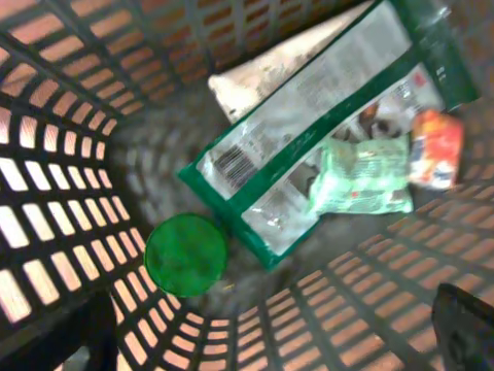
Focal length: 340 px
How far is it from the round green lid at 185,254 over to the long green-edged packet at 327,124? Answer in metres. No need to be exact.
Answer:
Just about 0.19 metres.
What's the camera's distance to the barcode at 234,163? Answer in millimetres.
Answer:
Roughly 332 millimetres from the viewpoint.
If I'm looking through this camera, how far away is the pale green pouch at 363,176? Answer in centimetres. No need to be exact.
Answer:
About 32 centimetres from the camera.
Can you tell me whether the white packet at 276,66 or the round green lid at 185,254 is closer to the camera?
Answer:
That would be the round green lid.
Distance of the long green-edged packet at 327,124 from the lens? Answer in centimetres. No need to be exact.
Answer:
It's 34 centimetres away.
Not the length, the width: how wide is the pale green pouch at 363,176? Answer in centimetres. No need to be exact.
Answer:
I'd say 10 centimetres.
